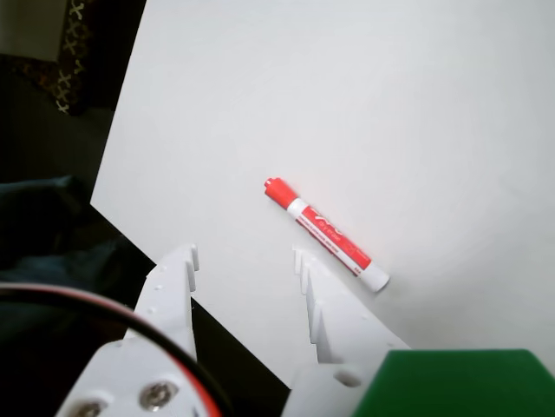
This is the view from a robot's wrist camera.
**Question:** Next: depth of the point at x=75, y=60 minus depth of the point at x=377, y=282. (Unit: mm) Just the number.
**Answer:** 345

**Question:** Depth to the red marker at x=328, y=234, please. (Unit: mm) Just the number.
**Answer:** 232

**Question:** The point at x=495, y=12: more than 400 millimetres from the lens or not? Reply YES or NO.
**Answer:** NO

**Question:** Quick one: depth of the point at x=205, y=40 (mm)? Just the number.
**Answer:** 260

**Question:** Do you think the point at x=106, y=363 or the point at x=203, y=134 is closer to the camera?
**Answer:** point at x=106, y=363

**Question:** Work out how far the point at x=244, y=306 is from the camera's viewpoint. (Unit: mm) Just the number.
**Answer:** 305

